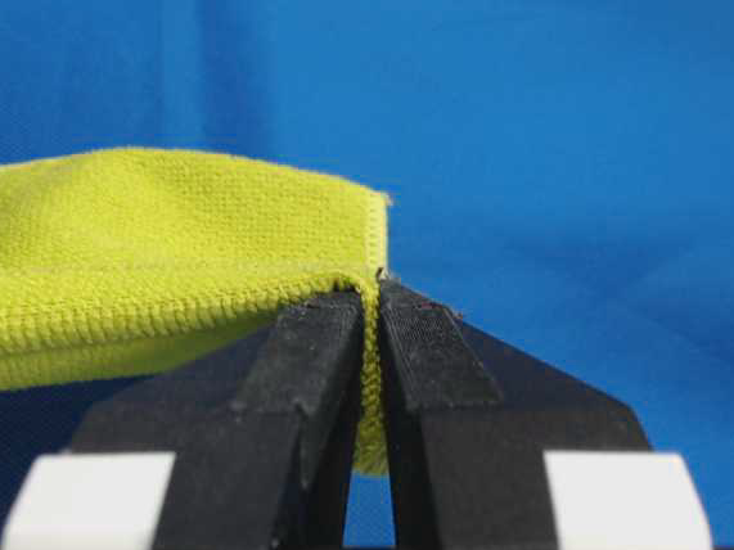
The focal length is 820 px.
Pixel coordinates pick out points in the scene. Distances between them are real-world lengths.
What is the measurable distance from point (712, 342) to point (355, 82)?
0.481 feet

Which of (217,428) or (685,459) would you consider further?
(685,459)

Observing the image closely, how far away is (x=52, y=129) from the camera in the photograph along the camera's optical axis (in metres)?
0.262

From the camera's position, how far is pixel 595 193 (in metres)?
0.278

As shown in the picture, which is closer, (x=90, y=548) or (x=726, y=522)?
(x=90, y=548)

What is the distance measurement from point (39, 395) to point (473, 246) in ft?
0.450

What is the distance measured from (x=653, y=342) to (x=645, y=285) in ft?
0.064

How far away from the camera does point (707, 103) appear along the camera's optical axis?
0.300 meters

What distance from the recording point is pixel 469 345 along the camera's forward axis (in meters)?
0.106

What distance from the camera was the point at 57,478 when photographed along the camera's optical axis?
2.77 inches

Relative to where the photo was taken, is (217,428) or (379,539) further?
(379,539)

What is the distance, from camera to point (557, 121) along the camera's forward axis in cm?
28.8

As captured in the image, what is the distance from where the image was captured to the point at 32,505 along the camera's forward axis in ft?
0.221

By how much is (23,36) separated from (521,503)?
0.264 m

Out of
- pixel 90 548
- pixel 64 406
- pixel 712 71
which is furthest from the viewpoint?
pixel 712 71

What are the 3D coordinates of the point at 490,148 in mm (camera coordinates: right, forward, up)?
(42, 280, 43)

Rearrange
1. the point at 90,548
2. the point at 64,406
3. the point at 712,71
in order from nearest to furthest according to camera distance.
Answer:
the point at 90,548
the point at 64,406
the point at 712,71

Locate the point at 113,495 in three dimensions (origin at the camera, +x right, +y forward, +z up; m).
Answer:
(-0.021, 0.068, -0.018)

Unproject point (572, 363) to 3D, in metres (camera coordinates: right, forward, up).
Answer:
(0.063, 0.252, -0.027)

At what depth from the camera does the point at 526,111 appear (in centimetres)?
28.9

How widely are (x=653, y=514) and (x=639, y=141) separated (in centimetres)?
24.4

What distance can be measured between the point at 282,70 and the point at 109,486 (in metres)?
0.231

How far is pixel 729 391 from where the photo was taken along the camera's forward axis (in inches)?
10.02
